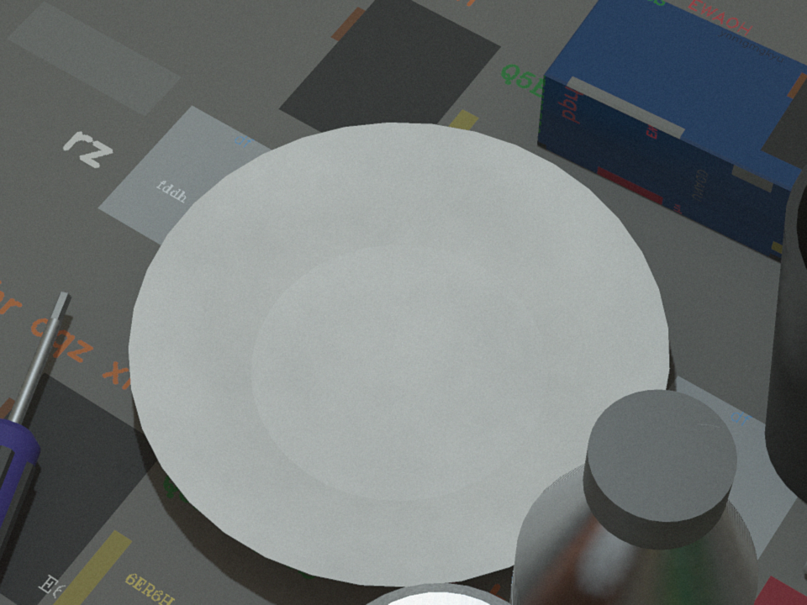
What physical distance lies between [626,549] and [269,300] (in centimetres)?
23.0

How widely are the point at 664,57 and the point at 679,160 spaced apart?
34mm

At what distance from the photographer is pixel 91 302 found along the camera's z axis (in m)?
0.626

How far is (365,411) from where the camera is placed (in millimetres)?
600

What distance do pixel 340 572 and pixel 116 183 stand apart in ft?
0.546

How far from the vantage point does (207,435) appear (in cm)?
58.5

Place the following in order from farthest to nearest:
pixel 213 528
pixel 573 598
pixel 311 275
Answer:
1. pixel 311 275
2. pixel 213 528
3. pixel 573 598

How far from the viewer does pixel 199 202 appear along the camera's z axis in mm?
620

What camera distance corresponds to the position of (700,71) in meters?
0.626

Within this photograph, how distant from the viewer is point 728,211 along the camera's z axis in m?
0.627

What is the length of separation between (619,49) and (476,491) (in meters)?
0.149

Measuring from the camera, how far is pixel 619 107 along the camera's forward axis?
61.8cm

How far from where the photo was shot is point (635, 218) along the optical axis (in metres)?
0.643

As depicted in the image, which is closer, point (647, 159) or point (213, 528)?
point (213, 528)

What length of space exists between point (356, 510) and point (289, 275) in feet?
0.279

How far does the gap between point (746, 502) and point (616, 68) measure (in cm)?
14.1

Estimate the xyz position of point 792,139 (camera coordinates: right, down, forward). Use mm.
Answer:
(118, -50, 612)

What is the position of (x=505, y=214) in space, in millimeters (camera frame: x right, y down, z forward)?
(32, -27, 628)

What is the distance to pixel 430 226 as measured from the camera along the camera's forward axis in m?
0.632

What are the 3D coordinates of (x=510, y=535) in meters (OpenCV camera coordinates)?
(0.030, 0.065, 0.564)

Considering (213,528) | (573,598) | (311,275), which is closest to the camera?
(573,598)

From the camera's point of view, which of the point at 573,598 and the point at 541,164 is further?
the point at 541,164

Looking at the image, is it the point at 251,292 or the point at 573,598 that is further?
the point at 251,292
